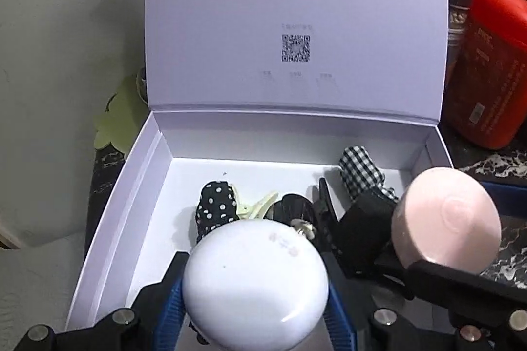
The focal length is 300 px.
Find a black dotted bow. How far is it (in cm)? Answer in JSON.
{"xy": [217, 206], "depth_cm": 18.0}
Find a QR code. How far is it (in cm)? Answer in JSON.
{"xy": [295, 47], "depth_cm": 18.9}
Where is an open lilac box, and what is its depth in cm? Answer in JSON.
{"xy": [118, 217], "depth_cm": 18.2}
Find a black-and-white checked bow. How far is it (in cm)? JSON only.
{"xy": [360, 168], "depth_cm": 20.2}
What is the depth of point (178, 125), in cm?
23.0
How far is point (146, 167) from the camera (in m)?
0.217
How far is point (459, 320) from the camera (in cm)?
7.4
